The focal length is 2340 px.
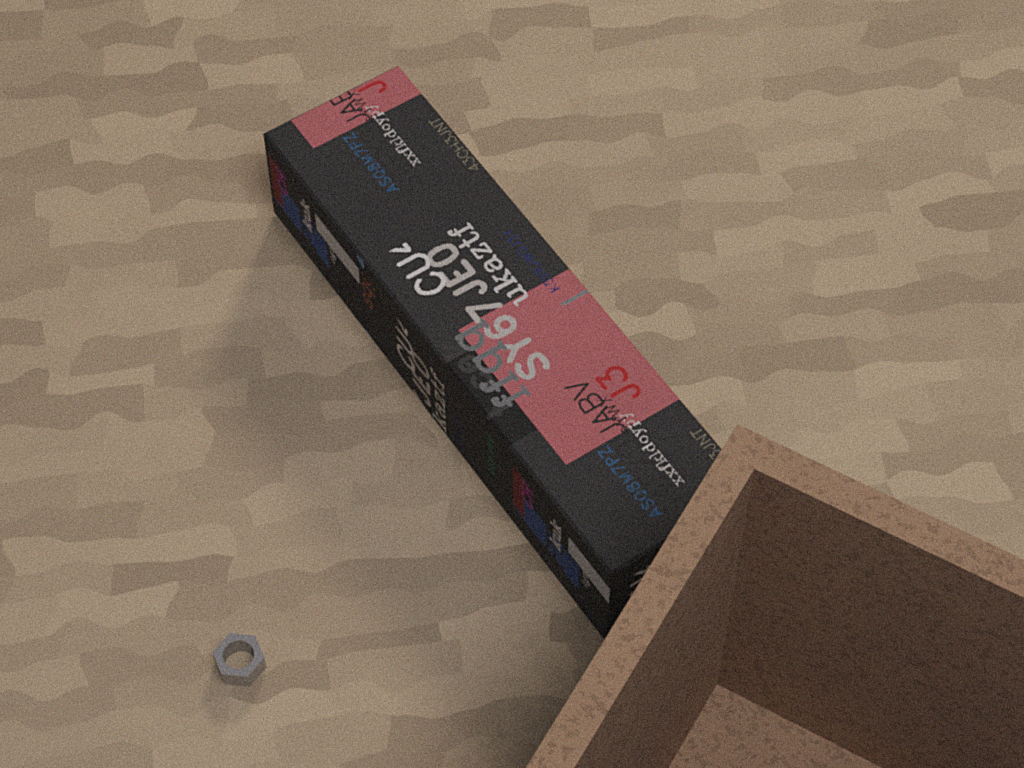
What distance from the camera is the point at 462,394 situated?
2.186 ft

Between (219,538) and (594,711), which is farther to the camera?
(219,538)

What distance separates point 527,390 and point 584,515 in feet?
0.14

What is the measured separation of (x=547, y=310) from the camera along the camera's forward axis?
0.68m

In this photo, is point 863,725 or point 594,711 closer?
point 594,711

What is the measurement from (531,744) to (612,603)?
0.04m

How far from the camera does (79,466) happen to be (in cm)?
69.5

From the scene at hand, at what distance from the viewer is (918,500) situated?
68.9 cm

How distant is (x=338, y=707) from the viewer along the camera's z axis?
653 millimetres

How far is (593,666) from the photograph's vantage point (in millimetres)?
527

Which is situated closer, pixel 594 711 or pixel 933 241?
pixel 594 711

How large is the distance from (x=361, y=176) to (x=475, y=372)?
0.257 ft

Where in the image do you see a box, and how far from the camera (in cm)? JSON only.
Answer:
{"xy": [492, 335], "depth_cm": 67.1}

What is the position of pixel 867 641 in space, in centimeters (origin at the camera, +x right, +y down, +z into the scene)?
(9.0, 6.5, 59.0)

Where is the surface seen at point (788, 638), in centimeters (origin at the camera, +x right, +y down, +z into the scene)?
(7.2, 6.6, 61.1)

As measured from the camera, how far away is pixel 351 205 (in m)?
0.70

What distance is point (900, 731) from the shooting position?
2.027 ft

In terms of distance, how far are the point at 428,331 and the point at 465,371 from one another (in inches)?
0.69
